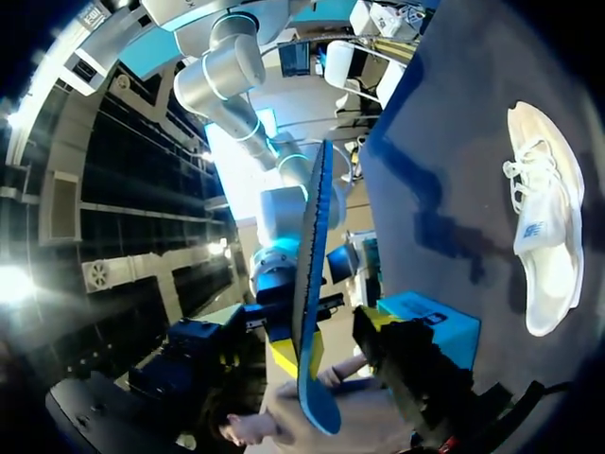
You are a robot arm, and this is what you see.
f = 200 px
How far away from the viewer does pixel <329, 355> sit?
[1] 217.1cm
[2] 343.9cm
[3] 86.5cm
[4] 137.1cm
[1]
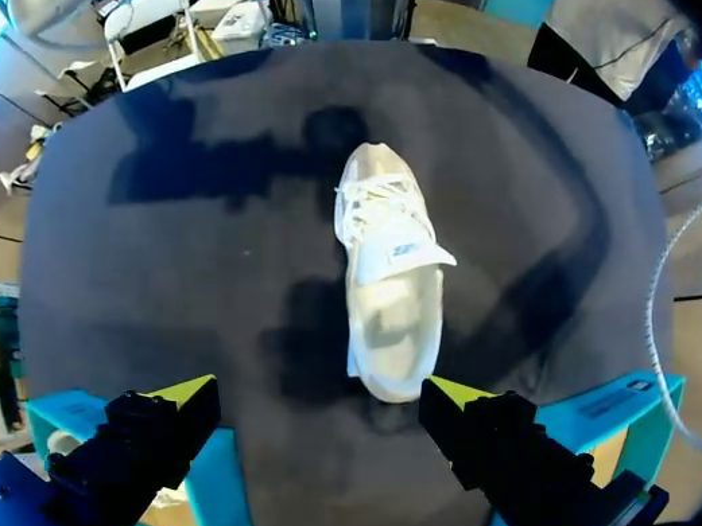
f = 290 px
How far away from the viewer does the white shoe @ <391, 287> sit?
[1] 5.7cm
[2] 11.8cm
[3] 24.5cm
[3]
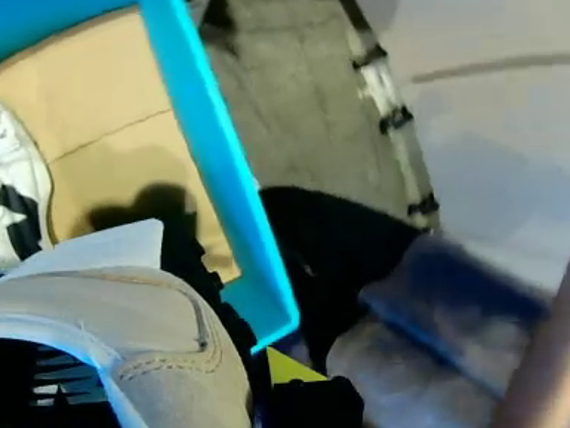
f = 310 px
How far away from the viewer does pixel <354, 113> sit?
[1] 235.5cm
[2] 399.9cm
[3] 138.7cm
[3]
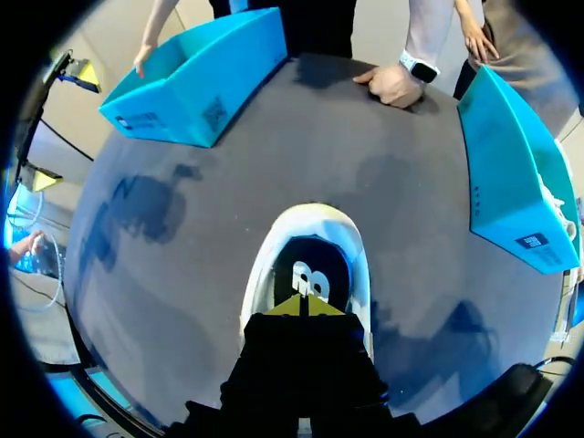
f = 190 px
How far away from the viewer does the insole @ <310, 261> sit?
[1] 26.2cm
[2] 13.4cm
[2]
